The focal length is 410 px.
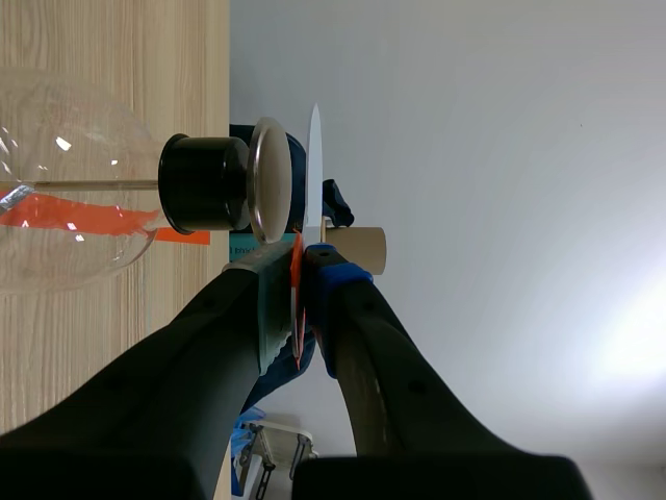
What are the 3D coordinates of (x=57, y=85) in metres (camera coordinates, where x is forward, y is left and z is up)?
(0.244, 0.171, 0.098)

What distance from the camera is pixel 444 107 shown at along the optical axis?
968 millimetres

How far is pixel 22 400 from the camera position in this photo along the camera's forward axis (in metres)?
0.218

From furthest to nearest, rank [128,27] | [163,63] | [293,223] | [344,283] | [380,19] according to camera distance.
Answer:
[380,19] → [293,223] → [163,63] → [128,27] → [344,283]

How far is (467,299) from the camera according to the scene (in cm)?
134.5

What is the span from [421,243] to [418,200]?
5.86 inches

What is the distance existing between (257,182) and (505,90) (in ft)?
3.163

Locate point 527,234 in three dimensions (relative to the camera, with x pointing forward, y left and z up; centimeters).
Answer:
(115.7, -53.6, 3.7)

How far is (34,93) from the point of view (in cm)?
22.3

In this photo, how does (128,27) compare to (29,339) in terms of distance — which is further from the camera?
(128,27)

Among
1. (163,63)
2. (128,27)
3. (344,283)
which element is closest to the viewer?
(344,283)

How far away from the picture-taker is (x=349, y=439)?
2062 millimetres

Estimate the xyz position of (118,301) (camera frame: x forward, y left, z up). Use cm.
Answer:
(30.0, 16.5, -4.0)

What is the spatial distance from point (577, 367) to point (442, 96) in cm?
120.7

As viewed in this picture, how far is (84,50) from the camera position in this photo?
268 mm

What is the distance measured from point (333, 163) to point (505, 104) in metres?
0.437

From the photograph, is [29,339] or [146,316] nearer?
[29,339]

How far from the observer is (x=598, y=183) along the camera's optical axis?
1.051 meters

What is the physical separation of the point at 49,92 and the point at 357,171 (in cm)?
87.2

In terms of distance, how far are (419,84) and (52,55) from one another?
0.832 m

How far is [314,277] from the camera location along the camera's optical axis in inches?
4.34

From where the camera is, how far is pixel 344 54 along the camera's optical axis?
0.916m
